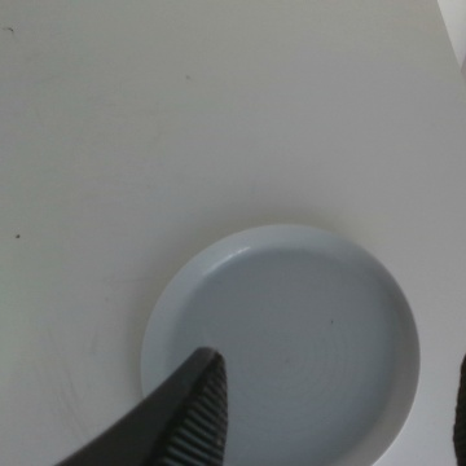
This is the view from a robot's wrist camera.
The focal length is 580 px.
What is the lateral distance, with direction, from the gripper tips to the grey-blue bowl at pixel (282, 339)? 28 millimeters to the left
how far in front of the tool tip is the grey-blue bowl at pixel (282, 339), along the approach 263 millimeters
